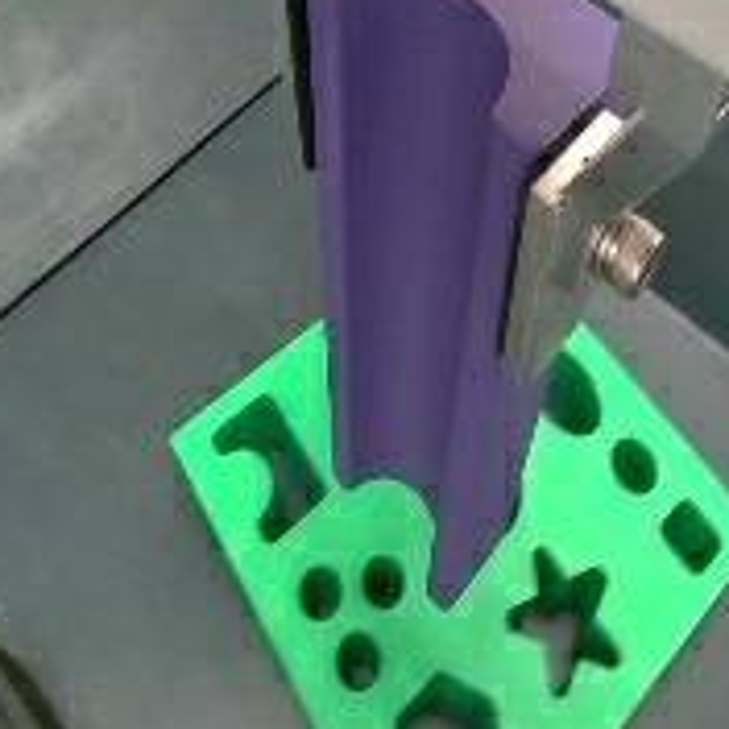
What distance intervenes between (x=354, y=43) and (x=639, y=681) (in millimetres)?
269

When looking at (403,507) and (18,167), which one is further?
(18,167)

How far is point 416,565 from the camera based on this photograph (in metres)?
0.328

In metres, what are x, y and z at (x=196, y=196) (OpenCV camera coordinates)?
(-0.129, -0.097, 0.504)

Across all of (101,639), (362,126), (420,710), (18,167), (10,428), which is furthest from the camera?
(18,167)

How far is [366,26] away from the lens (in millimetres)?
140

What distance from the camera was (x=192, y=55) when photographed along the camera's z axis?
1.701ft

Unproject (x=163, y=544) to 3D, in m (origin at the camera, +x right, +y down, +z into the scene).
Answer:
(-0.118, 0.080, 0.386)

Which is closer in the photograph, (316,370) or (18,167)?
(316,370)

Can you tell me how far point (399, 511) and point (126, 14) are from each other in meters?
0.358

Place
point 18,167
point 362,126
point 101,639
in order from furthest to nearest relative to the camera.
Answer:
point 18,167, point 101,639, point 362,126

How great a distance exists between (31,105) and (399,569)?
0.354 meters

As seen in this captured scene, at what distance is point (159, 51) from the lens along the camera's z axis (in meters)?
0.505

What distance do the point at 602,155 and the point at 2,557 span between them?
1.284 feet

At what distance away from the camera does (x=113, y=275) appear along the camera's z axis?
47.1 cm

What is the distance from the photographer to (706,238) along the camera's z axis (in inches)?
16.84

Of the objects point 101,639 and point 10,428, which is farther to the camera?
point 10,428

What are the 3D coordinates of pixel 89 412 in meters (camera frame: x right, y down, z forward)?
(-0.177, 0.023, 0.424)

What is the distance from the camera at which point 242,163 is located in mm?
520

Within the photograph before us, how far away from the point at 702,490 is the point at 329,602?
209 millimetres

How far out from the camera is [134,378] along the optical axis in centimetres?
43.4

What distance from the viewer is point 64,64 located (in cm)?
46.9

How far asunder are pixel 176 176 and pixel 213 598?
0.262m
